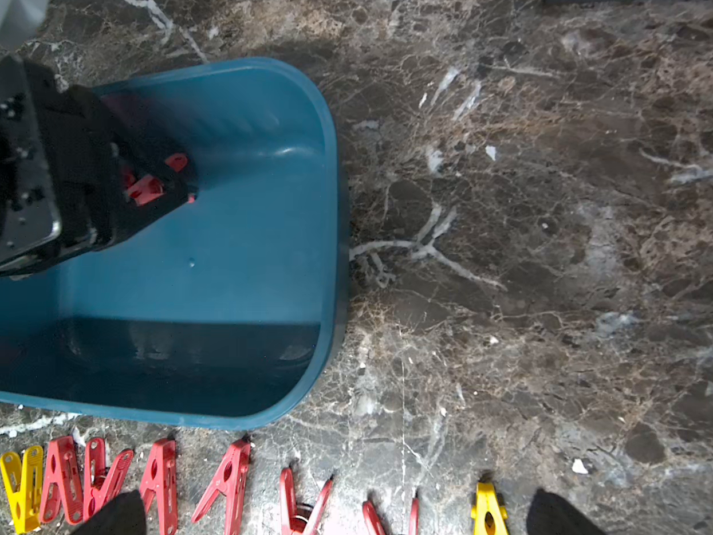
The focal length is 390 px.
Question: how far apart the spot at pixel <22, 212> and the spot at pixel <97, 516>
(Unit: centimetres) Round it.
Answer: 12 centimetres.

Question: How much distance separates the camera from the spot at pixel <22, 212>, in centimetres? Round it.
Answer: 14 centimetres.

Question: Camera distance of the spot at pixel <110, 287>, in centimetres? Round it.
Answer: 27 centimetres.

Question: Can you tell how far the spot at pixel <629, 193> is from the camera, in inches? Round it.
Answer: 8 inches.

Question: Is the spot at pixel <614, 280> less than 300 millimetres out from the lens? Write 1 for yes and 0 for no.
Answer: 1

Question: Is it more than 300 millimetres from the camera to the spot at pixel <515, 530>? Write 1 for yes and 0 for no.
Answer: 0

